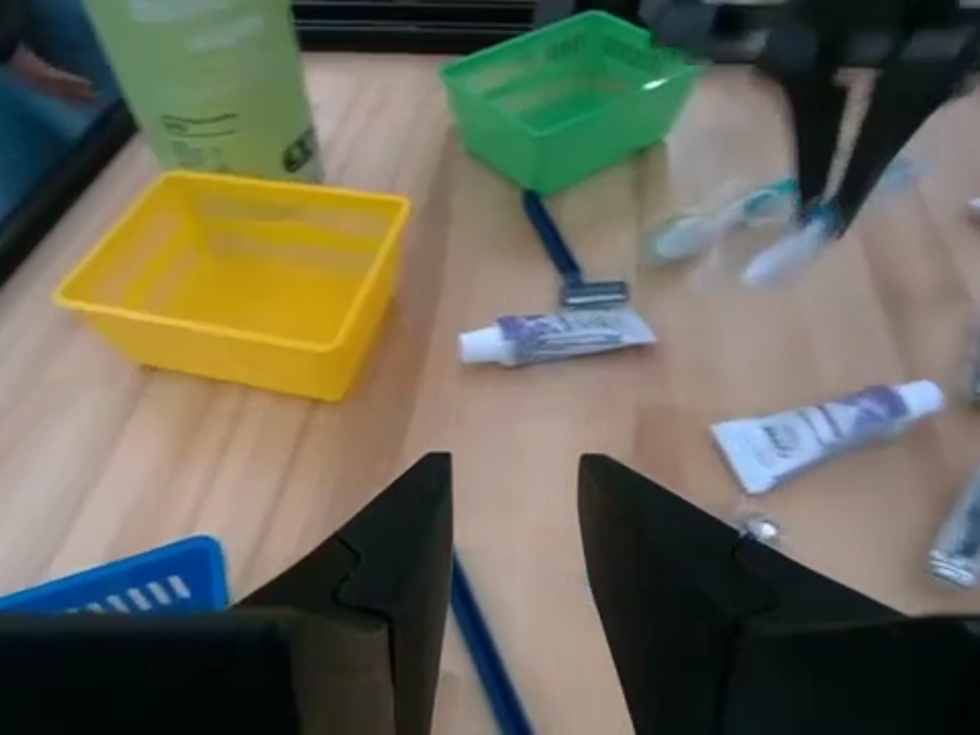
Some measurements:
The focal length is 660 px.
[request] If this photo were printed on clear film and viewed from the back, would the white mini tube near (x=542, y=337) be on the left or right of the green canister?
A. left
B. right
[reply] A
[request] In a y-up frame laid over the photo, is the y component of the offset vector from the green canister toward the white mini tube negative or positive?
A. negative
B. positive
[reply] A
[request] Which side edge of the image is the white mini tube not nearer to than the green canister, left or right?
A. right
B. left
[reply] B
[request] In OpenGL-style texture coordinates with v = 0 at the bottom of the image, which has the smaller v, the green canister or the white mini tube?
A. the green canister
B. the white mini tube
[reply] B
